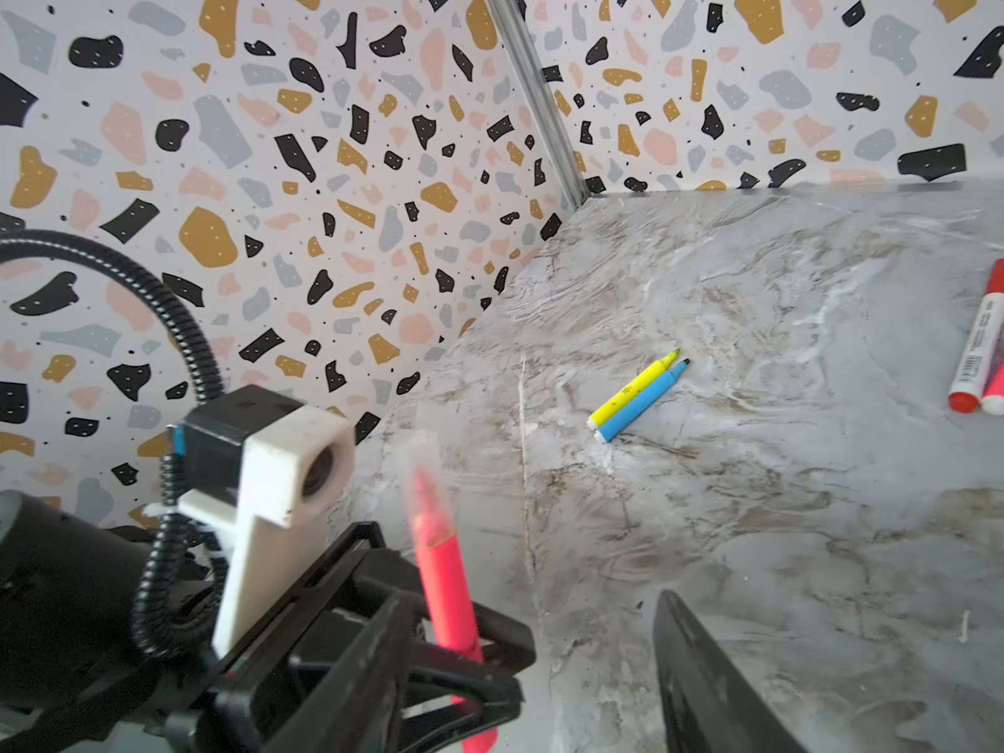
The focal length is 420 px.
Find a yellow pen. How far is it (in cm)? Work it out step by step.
Location: (656, 369)
Edges: (588, 426), (679, 349)
Size in the image = √((679 − 588)² + (426 − 349)²) = 119 px
True size ≈ 12.4 cm
Depth = focal length × true size / size in the image = 420 × 12.4 / 119 = 43.8 cm
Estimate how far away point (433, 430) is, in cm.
56.8
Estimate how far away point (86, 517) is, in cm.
51.5
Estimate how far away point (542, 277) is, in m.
0.696
